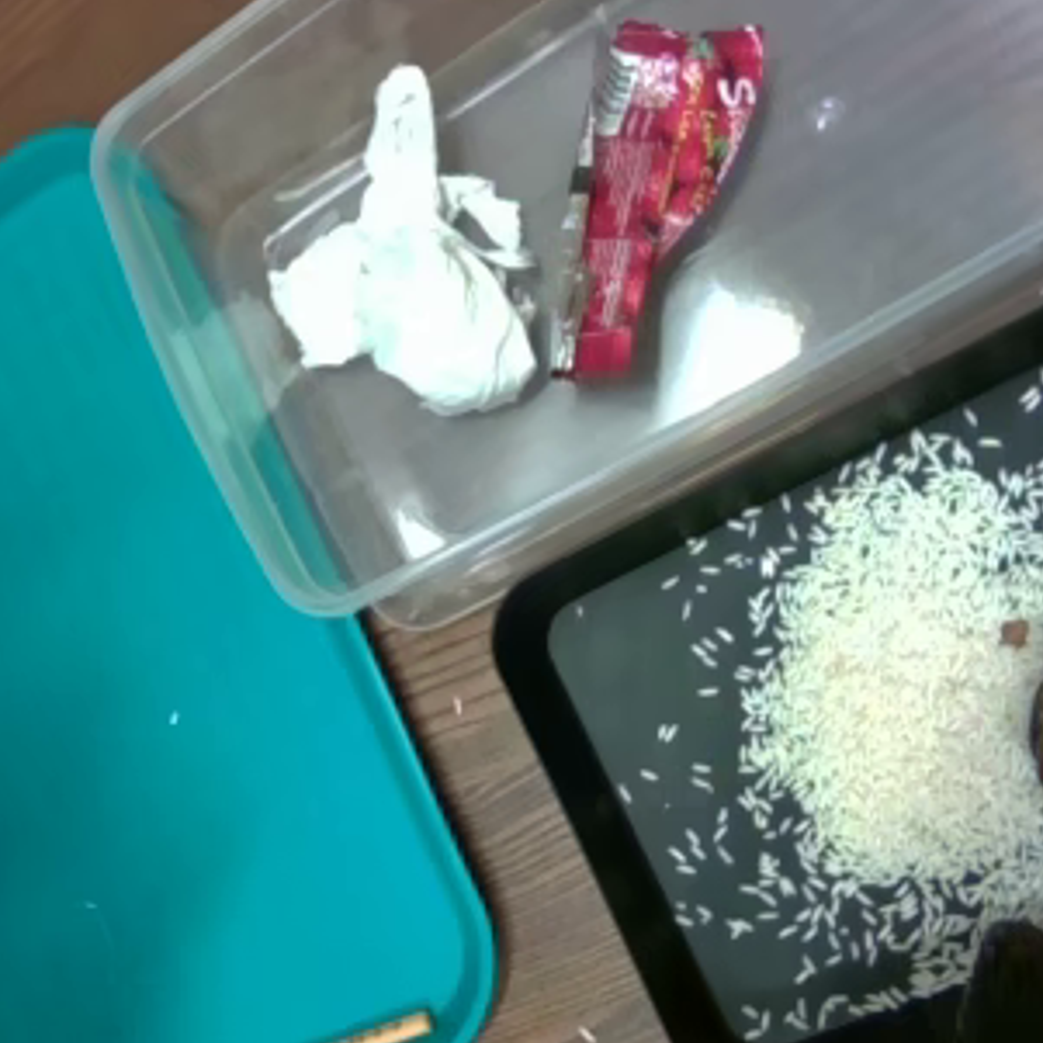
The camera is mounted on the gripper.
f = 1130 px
Question: If you covered the half of the photo that doesn't show the red wrapper located at 680,88, which half would stay visible, right or left?
Answer: right

Question: Nudging the red wrapper located at 680,88 so it sits nearer the image's vertical centre line means moving it which way, right or left?
Answer: left

